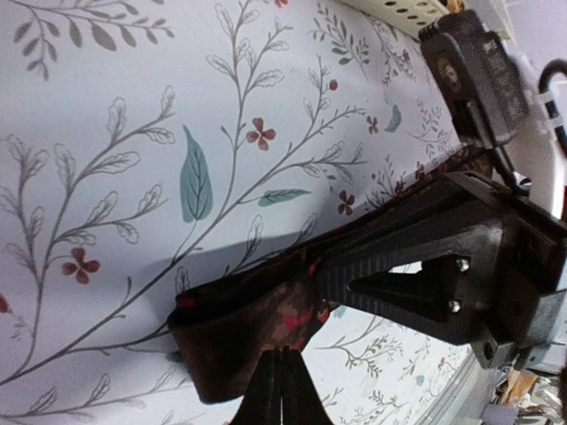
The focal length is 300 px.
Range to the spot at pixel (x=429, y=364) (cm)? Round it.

25 cm.

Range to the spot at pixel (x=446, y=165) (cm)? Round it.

25 cm.

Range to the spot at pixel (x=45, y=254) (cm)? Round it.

8 cm.

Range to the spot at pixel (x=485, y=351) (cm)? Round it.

10 cm.

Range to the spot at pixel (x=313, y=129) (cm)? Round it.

14 cm.

